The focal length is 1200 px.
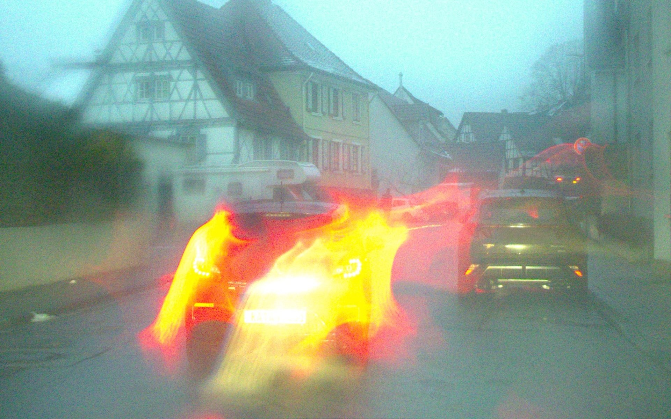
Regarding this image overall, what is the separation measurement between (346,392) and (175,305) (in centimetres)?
151

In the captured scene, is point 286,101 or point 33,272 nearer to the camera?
point 33,272

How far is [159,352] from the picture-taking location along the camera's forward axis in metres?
9.47

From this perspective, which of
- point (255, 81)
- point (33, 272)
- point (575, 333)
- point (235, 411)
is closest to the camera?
point (235, 411)

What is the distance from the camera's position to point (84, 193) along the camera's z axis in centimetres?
2138

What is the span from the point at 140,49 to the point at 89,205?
31.5m

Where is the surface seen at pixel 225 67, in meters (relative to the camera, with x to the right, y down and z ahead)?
(-4.67, -5.92, 51.76)

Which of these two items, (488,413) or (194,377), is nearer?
(488,413)

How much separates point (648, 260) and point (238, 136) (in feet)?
93.4

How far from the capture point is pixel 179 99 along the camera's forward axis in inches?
2030

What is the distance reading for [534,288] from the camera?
16.7 metres

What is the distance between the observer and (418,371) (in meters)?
10.2

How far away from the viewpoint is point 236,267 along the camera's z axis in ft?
31.6

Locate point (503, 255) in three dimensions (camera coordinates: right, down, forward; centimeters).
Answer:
(237, 70, 1673)

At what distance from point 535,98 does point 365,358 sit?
33.1 metres

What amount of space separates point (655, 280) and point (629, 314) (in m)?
5.58

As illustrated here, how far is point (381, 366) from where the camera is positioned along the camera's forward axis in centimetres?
968

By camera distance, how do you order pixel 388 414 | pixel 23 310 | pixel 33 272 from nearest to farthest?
pixel 388 414 → pixel 23 310 → pixel 33 272

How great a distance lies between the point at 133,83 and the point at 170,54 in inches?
85.2

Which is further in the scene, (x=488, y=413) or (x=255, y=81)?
(x=255, y=81)

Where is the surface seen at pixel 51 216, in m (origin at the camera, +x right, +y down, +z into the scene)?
(-4.61, 0.18, 19.56)

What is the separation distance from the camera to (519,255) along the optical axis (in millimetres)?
16694

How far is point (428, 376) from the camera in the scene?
1015cm
